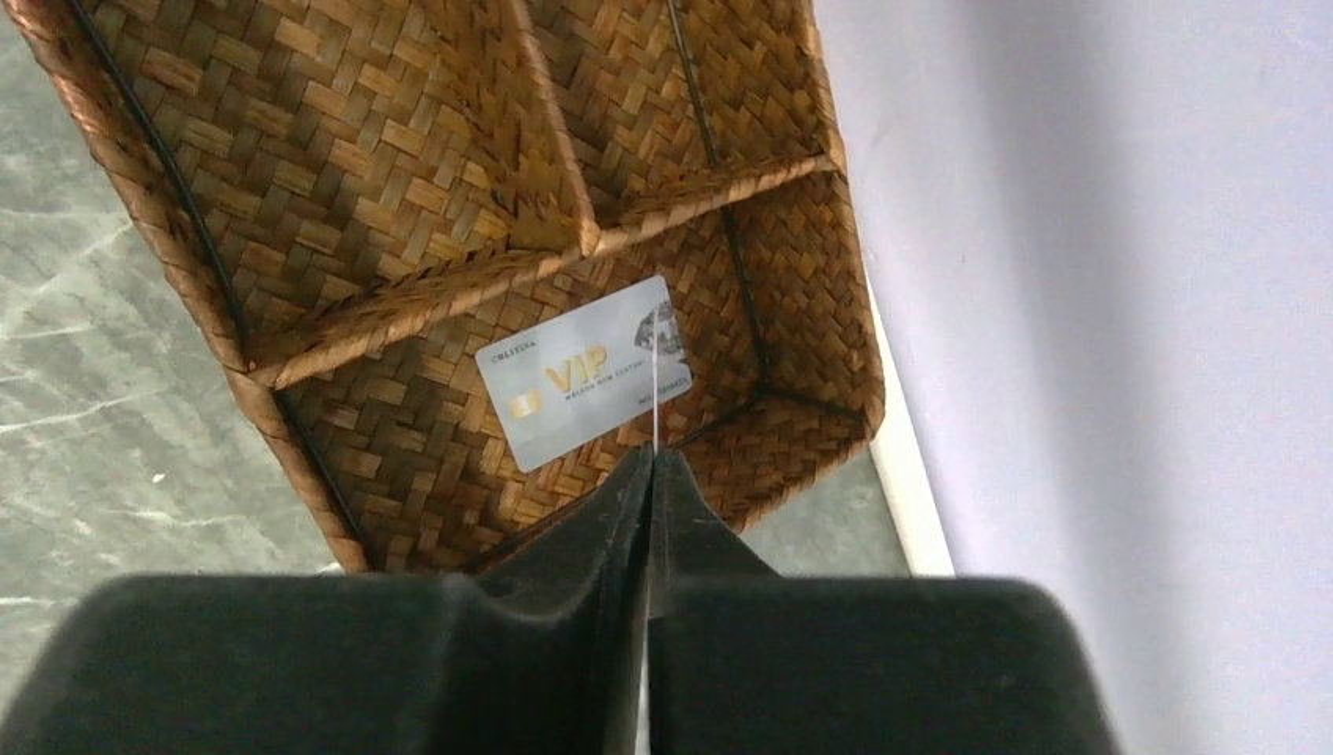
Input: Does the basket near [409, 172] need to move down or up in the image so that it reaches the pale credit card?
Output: down
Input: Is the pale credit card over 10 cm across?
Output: No.
